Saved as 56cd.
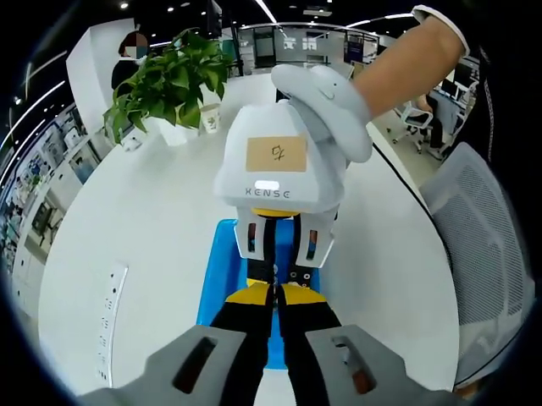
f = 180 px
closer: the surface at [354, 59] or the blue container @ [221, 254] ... the blue container @ [221, 254]
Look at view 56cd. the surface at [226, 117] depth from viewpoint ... 57 cm
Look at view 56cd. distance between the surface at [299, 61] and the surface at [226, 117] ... 603 cm
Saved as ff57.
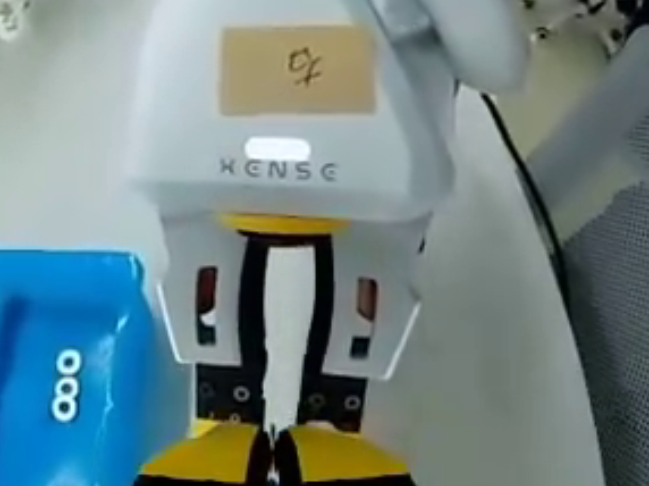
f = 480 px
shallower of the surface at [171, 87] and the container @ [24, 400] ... the surface at [171, 87]
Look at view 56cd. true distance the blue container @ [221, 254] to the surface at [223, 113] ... 59 cm
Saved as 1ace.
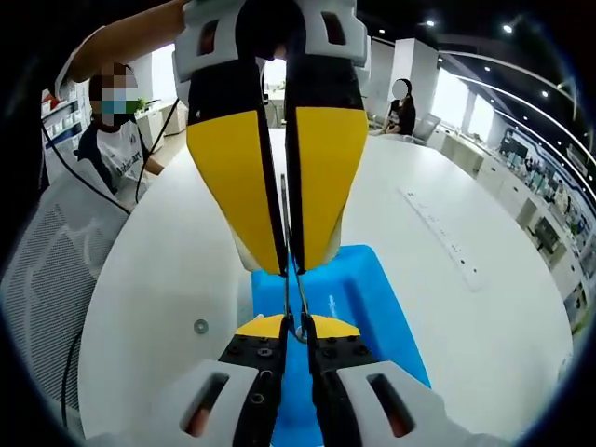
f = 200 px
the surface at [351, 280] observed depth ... 21 cm
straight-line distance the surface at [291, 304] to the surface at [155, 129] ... 370 cm
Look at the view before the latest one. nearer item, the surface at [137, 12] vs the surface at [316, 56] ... the surface at [316, 56]
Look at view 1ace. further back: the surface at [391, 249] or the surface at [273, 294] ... the surface at [391, 249]
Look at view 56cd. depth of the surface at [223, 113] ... 61 cm
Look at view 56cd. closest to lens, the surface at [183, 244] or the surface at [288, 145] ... the surface at [288, 145]
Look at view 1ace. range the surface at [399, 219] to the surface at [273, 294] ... 26 cm
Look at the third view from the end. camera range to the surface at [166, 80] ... 26 cm
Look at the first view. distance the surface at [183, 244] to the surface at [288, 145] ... 26 cm
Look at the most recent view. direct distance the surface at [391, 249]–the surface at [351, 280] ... 10 cm
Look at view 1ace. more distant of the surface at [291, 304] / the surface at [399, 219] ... the surface at [399, 219]
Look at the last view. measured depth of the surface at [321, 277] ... 21 cm
